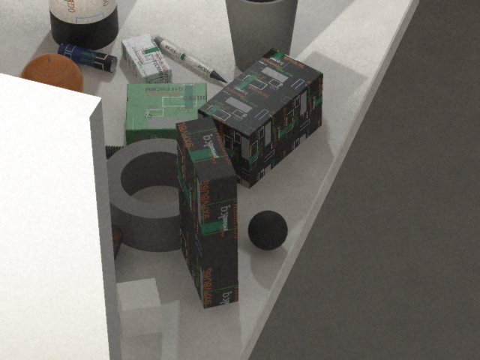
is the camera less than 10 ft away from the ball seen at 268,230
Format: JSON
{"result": true}

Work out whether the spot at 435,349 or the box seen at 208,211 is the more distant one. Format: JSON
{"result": "spot at 435,349"}

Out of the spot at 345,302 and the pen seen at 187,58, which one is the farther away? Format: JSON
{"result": "spot at 345,302"}

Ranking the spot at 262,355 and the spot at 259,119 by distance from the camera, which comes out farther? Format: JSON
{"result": "spot at 262,355"}

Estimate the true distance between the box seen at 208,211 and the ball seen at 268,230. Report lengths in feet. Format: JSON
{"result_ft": 0.4}

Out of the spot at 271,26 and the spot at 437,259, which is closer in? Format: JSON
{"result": "spot at 271,26"}

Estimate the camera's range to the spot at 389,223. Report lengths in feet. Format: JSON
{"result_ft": 10.2}

